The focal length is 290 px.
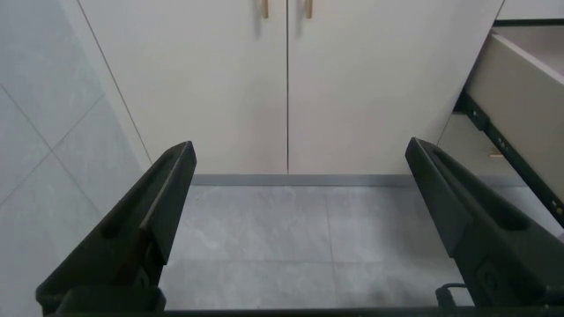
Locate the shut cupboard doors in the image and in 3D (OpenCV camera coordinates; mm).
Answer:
(286, 84), at (15, -182, 679)

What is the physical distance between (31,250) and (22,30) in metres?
0.388

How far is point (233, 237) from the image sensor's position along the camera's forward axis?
0.898m

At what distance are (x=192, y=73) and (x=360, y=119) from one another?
16.94 inches

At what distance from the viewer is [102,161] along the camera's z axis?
70.5 centimetres

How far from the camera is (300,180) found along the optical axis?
3.356 ft

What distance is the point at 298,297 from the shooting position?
29.62 inches

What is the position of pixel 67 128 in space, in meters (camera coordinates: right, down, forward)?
(-0.444, -0.068, 0.594)

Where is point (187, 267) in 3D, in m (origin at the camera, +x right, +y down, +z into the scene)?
(-0.269, 0.308, 0.828)

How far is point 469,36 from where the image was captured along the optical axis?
588 mm

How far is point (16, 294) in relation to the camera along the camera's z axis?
0.486 m

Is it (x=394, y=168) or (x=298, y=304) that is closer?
(x=298, y=304)

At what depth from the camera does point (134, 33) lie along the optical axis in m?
0.605

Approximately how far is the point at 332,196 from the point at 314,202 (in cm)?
7.1

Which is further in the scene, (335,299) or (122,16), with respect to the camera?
(335,299)

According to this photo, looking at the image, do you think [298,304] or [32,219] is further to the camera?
[298,304]

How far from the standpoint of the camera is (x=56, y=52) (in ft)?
1.850

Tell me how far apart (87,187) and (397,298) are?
80.8 centimetres
